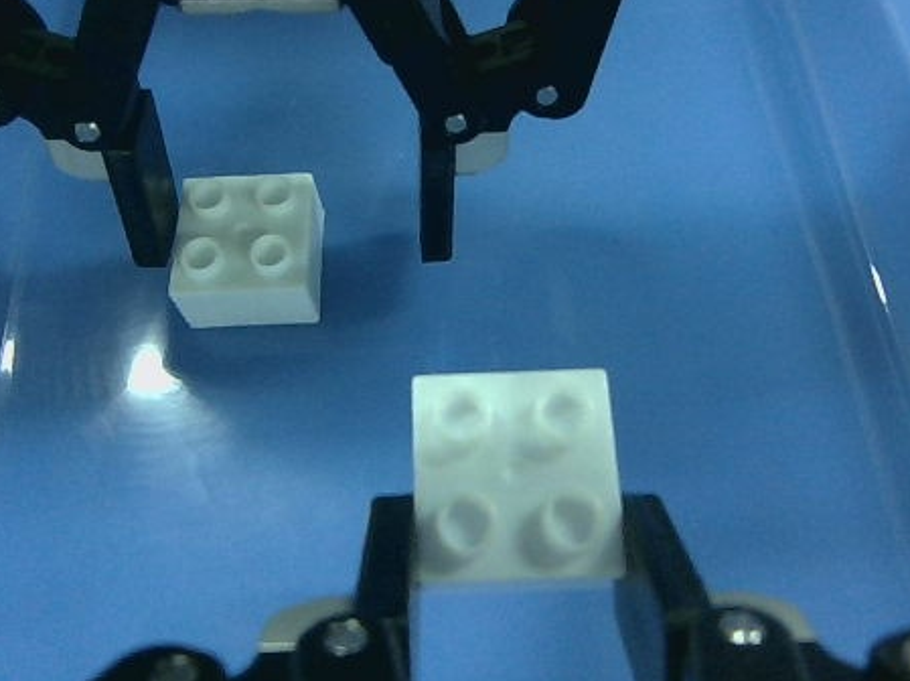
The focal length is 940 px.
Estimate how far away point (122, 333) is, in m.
0.232
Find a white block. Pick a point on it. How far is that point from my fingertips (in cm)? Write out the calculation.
Where the fingertips would meet: at (517, 560), depth ≈ 16.0 cm
White block: at (515, 459), depth ≈ 14.5 cm
Forward = object depth - fingertip depth = 14.5 - 16.0 = -1.5 cm
Right of the fingertips ≈ -0.1 cm
Down from the fingertips ≈ -2.1 cm
Distance = sqrt(forward^2 + right^2 + down^2) = sqrt((-1.5)^2 + (-0.1)^2 + (-2.1)^2) = 2.6 cm
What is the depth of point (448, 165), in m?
0.203
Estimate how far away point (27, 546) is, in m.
0.206
